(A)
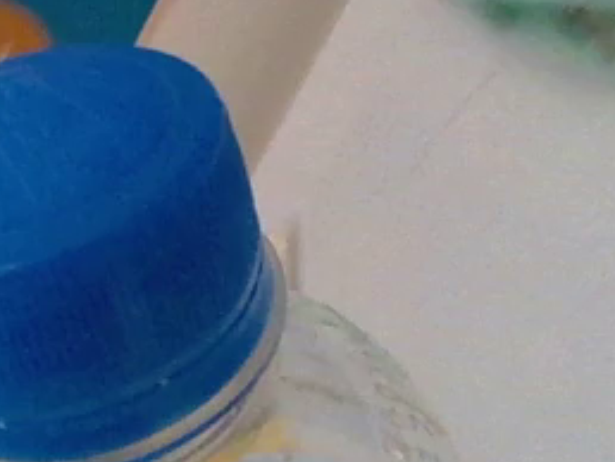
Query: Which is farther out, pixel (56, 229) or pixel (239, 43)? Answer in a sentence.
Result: Depth comparison of pixel (56, 229) and pixel (239, 43): the farther is pixel (239, 43).
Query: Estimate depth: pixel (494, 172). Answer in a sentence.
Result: Relative to the camera, pixel (494, 172) sits at a depth of 0.627 meters.
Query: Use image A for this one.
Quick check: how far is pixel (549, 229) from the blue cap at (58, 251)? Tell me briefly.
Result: Straight-line distance, pixel (549, 229) to the blue cap at (58, 251): 0.537 meters.
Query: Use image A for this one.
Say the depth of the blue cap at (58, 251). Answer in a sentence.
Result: The camera is separated from the blue cap at (58, 251) by 0.066 meters.
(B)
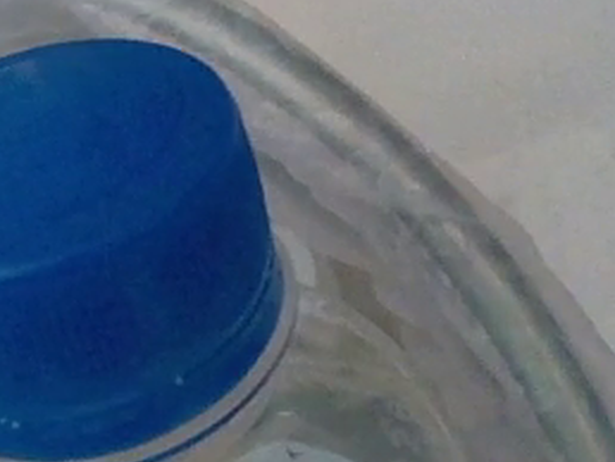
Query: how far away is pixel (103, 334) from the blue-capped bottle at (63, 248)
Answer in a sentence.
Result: The 3D distance between the blue-capped bottle at (63, 248) and pixel (103, 334) comes to 0.008 meters.
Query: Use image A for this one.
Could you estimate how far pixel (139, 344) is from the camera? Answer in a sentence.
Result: The range from the camera to pixel (139, 344) is 0.071 meters.
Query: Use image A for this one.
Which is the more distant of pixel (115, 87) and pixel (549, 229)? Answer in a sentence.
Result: Depth comparison of pixel (115, 87) and pixel (549, 229): the farther is pixel (549, 229).
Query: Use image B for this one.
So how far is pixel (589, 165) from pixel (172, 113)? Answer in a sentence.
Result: The direct distance between pixel (589, 165) and pixel (172, 113) works out to 0.337 meters.
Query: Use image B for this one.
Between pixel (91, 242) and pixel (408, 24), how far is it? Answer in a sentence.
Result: Measured point to point, pixel (408, 24) and pixel (91, 242) are 0.360 meters apart.
